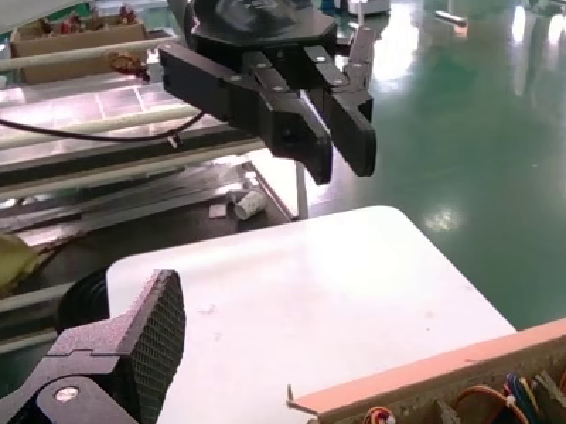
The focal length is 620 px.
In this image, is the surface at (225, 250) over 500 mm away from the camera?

yes

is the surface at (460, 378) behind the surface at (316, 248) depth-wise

no

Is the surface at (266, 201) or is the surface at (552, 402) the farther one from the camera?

The farther one is the surface at (266, 201).

